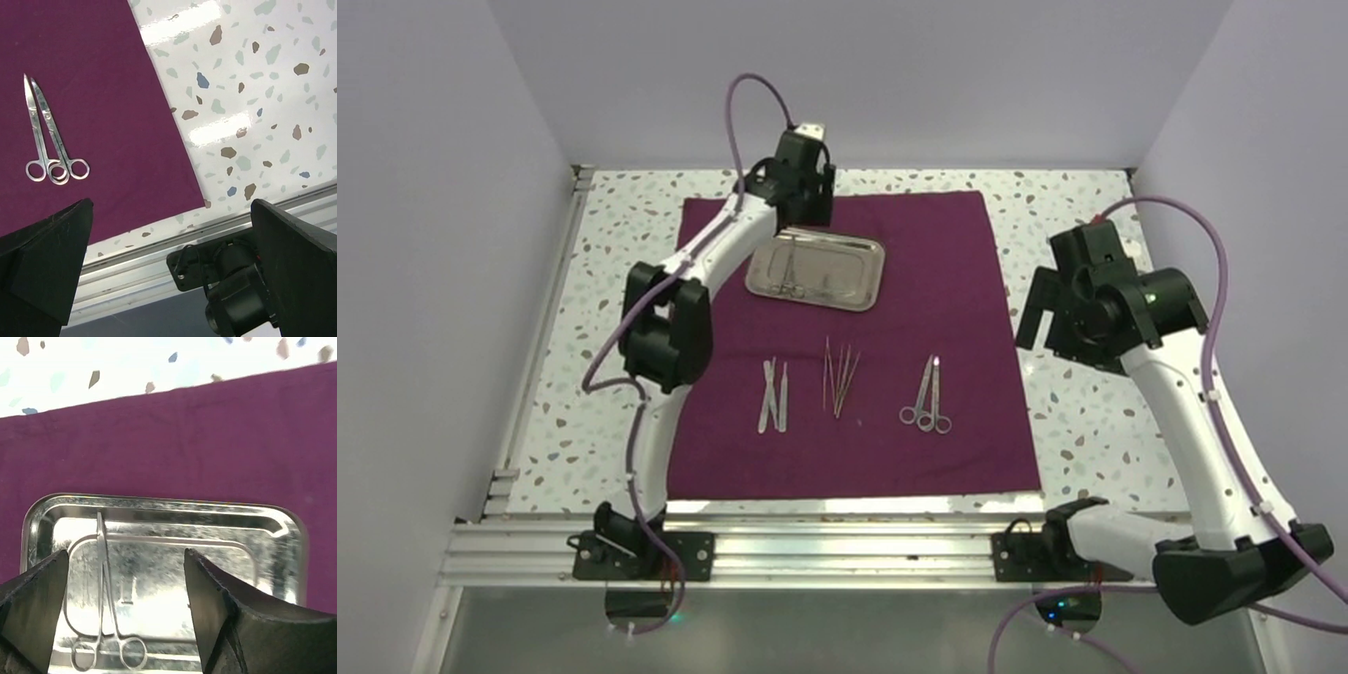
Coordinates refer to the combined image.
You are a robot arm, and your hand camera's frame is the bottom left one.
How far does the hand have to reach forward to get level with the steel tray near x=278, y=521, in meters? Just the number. 0.071
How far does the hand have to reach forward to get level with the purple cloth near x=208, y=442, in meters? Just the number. 0.125
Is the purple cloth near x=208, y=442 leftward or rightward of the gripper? right
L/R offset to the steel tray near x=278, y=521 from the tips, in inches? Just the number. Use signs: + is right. 5.1
